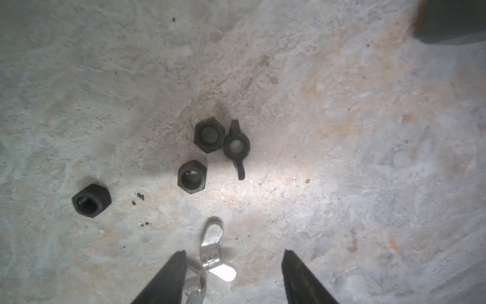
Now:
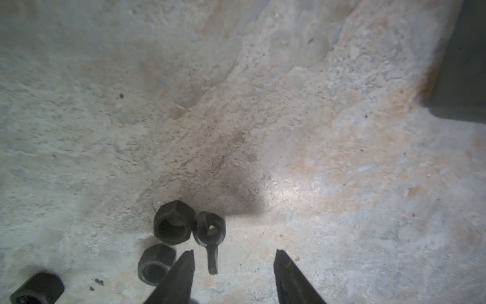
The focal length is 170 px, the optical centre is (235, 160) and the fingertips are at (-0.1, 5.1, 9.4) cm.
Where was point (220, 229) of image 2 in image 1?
[247, 144]
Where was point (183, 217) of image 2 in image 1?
[217, 129]
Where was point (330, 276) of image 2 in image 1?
[335, 200]
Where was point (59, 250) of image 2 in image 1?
[110, 163]
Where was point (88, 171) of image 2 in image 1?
[141, 88]
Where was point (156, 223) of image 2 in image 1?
[196, 132]
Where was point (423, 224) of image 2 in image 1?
[415, 151]
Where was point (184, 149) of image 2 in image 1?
[220, 70]
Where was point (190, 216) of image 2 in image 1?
[222, 131]
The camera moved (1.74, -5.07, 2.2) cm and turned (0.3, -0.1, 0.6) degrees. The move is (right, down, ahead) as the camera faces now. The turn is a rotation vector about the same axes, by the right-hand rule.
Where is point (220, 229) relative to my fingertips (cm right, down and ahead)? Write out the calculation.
Match in image 1: (247, 144)
Lens distortion: small
Corrected for the turn = (247, 144) rotated by (-0.3, 0.1, -0.6) degrees = (247, 145)
Shift in y = 145 - 229 = -84 px
Pixels from centre = 145 - 160 = -15 px
Depth = (focal length * move down - pixels from centre * move ahead) / shift = (170 * (-5.07) - (-15) * 2.2) / (-84) = (-861.9 - (-33)) / (-84) = -828.9 / (-84) = 9.9 cm
Right of the camera ~ -0.8 cm
Down from the camera ~ 3.7 cm
Offset = (right, down, depth) - fingertips = (-0.8, 3.7, 9.9) - (-0.1, 5.1, 9.4) = (-0.7, -1.4, 0.5) cm
Between the fingers? maybe
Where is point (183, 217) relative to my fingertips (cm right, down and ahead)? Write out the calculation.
Match in image 1: (217, 129)
Lens distortion: small
Corrected for the turn = (217, 129) rotated by (-0.3, 0.1, -0.6) degrees = (217, 130)
Shift in y = 130 - 217 = -87 px
Pixels from centre = 130 - 160 = -30 px
Depth = (focal length * move down - pixels from centre * move ahead) / shift = (170 * (-5.07) - (-30) * 2.2) / (-87) = (-861.9 - (-66)) / (-87) = -795.9 / (-87) = 9.1 cm
Right of the camera ~ -2.8 cm
Down from the camera ~ 2.8 cm
Offset = (right, down, depth) - fingertips = (-2.8, 2.8, 9.1) - (-0.1, 5.1, 9.4) = (-2.7, -2.3, -0.3) cm
Between the fingers? no
